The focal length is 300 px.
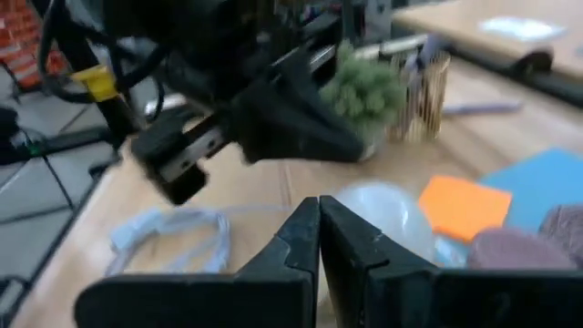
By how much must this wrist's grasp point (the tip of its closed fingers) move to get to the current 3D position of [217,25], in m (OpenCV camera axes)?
(-0.052, -0.098, 0.060)

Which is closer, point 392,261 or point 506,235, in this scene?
point 392,261

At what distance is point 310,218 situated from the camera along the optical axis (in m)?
0.085

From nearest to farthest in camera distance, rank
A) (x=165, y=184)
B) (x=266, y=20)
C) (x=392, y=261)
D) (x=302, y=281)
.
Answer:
(x=302, y=281) < (x=392, y=261) < (x=165, y=184) < (x=266, y=20)

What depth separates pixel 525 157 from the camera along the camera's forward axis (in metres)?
0.349

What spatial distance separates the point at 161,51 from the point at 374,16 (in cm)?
304.8

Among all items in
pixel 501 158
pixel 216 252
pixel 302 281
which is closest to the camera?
pixel 302 281

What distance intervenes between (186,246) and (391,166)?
271 millimetres

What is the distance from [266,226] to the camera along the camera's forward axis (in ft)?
1.131

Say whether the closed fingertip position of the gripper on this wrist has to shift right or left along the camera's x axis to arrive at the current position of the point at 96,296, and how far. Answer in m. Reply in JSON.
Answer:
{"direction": "left", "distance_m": 0.033}

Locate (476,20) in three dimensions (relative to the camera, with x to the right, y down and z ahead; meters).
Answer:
(0.473, -0.366, 0.746)

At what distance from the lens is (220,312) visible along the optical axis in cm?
3.5

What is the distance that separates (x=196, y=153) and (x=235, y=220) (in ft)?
0.638

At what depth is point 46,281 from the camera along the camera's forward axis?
343 millimetres

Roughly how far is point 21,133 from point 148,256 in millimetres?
540

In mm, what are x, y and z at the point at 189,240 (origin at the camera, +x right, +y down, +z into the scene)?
(-119, 89, 350)

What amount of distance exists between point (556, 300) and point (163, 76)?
246 mm

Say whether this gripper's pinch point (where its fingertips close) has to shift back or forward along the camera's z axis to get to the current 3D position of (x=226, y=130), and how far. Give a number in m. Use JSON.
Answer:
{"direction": "forward", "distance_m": 0.081}

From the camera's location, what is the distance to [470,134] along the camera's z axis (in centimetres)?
40.4

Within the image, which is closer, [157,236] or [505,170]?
[505,170]

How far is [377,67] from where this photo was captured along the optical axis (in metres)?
0.344

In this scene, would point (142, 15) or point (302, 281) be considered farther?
point (142, 15)

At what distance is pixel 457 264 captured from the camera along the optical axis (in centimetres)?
25.4

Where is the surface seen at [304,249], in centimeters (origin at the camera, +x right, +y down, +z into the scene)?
(0.3, 1.9, 6.7)

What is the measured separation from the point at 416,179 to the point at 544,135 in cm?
17.9

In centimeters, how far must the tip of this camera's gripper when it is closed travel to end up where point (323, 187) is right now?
27.1

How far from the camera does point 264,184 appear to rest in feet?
1.340
